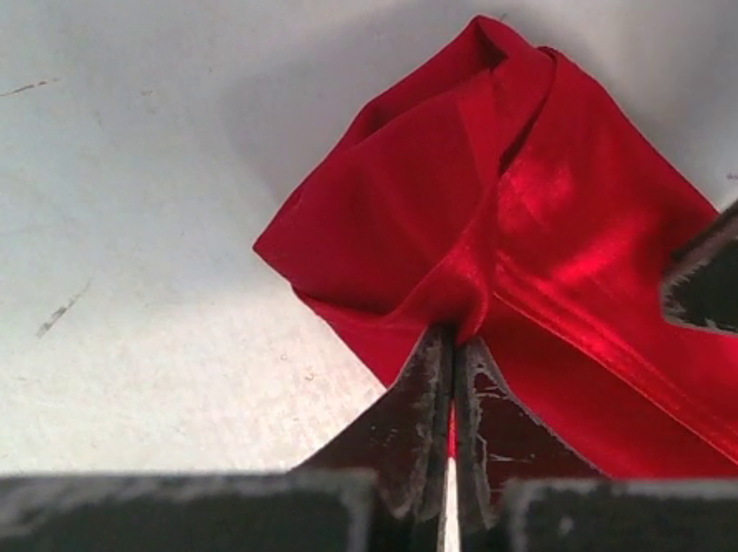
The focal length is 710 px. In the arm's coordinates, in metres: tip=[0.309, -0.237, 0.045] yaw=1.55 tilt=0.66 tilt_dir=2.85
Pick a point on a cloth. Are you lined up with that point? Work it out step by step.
Cloth: at (493, 213)
Where the gripper would land, going straight down: (431, 301)
Offset right in the image ~ 0.007 m
Offset up in the image ~ 0.028 m
Image right, in the arm's axes = (cos(yaw), sin(yaw)) = (cos(1.55), sin(1.55)) = (0.021, 1.000)
Image up, in the arm's axes = (-sin(yaw), cos(yaw)) = (-1.000, 0.021)
Move = offset right * image right + offset up * image up = 0.007 * (0.021, 1.000) + 0.028 * (-1.000, 0.021) = (-0.028, 0.008) m
Target = tip + move = (0.309, -0.237) + (-0.028, 0.008) = (0.281, -0.229) m
Length of the move = sqrt((-0.028)**2 + 0.008**2) = 0.029 m
Lined up (within 0.02 m)? 0.029 >= 0.02, so no
